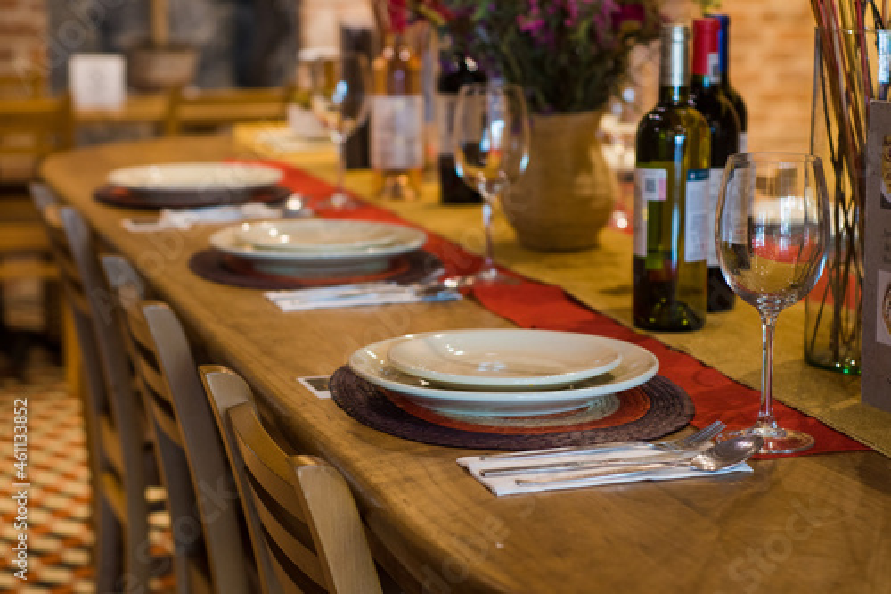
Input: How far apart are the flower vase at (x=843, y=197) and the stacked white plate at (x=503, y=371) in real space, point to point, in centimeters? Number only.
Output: 38.5
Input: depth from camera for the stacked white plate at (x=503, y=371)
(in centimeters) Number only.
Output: 181.7
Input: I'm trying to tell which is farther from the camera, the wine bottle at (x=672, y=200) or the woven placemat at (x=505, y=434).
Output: wine bottle
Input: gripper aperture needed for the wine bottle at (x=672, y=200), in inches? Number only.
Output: 3.0
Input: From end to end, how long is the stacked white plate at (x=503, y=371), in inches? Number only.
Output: 11.5
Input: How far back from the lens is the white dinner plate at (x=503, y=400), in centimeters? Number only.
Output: 170.0
